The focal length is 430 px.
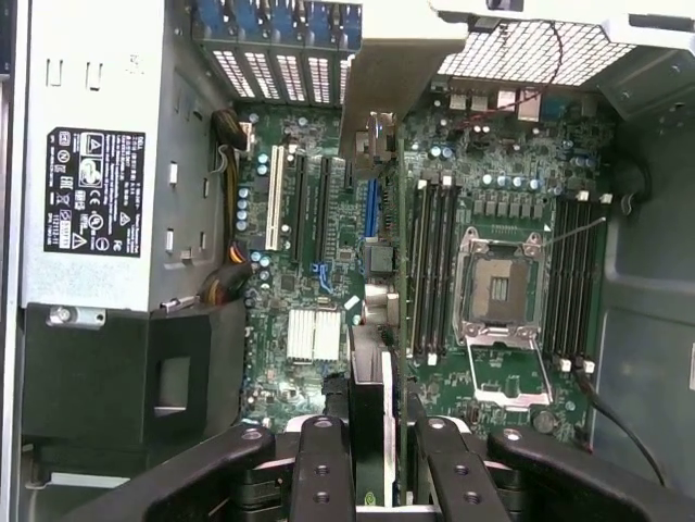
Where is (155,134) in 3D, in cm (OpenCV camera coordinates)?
(-9.9, -6.8, 22.0)

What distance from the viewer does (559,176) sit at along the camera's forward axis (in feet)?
1.205

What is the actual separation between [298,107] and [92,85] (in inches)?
6.87

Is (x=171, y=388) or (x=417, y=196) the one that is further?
(x=417, y=196)

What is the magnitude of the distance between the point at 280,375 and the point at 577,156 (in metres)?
0.319

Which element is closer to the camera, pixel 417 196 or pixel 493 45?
pixel 493 45

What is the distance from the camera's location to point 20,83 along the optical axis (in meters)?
0.217

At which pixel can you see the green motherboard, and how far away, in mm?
(326, 272), 366 mm

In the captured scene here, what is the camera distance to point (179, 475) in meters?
0.084

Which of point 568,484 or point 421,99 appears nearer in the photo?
point 568,484

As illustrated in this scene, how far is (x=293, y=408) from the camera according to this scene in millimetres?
369

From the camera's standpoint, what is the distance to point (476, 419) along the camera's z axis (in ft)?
1.199

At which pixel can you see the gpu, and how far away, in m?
(371, 424), 0.115 m

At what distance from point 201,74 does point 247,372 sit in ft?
0.772

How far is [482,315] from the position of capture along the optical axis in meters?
0.368

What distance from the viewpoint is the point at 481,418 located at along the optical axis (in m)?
0.375

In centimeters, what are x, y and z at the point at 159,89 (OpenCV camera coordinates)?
(-9.7, -9.1, 21.9)

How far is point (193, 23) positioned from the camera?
249mm

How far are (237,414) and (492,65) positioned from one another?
0.332 meters
